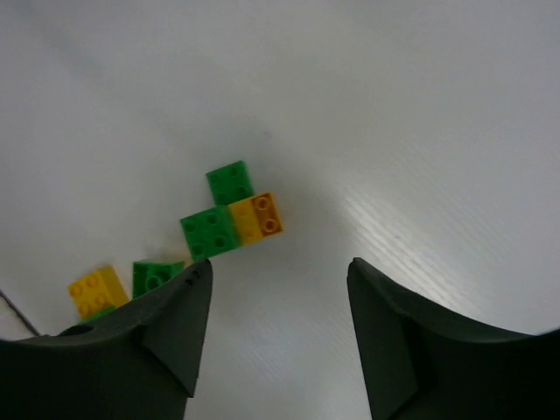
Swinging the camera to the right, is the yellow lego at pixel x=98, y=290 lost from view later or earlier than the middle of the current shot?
earlier
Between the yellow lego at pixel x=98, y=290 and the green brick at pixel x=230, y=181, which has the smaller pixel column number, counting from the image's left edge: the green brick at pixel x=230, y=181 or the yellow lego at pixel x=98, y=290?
the yellow lego
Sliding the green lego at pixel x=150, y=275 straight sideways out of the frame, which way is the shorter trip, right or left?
left
